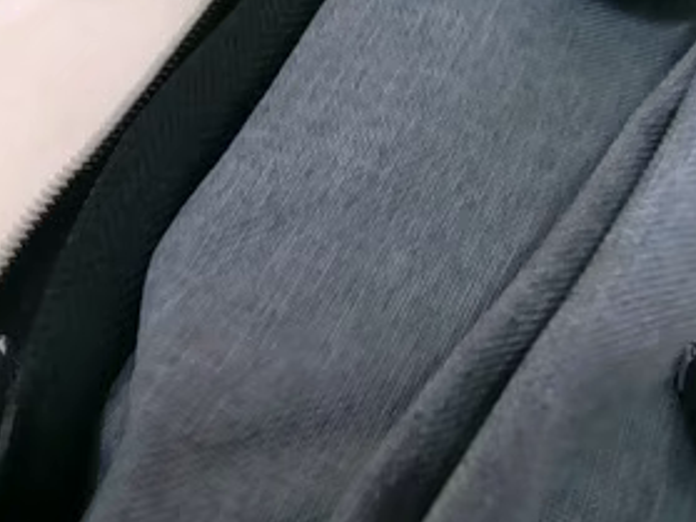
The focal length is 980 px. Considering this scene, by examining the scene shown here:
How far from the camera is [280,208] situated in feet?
0.332

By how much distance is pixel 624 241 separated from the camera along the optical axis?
0.345ft

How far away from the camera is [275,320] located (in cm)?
9.6

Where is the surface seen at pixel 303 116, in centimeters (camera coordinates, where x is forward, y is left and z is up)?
(10.6, 0.5, 1.6)

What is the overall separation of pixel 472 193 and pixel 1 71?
67 mm

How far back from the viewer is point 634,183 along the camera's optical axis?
0.111 metres

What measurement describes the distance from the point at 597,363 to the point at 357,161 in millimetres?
32

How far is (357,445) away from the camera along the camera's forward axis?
0.092 m

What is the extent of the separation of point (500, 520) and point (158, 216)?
0.045 m

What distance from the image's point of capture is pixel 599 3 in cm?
12.4

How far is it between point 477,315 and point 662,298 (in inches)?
0.78

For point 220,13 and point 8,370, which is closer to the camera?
point 8,370

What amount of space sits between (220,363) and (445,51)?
46mm

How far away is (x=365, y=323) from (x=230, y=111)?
28mm

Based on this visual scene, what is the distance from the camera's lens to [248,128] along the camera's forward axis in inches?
4.15

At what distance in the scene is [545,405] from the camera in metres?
0.096

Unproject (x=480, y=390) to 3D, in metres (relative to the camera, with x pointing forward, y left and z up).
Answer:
(0.095, -0.012, -0.012)

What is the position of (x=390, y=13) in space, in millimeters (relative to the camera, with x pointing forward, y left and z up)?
(113, -5, 28)

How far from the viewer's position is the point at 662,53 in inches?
4.87
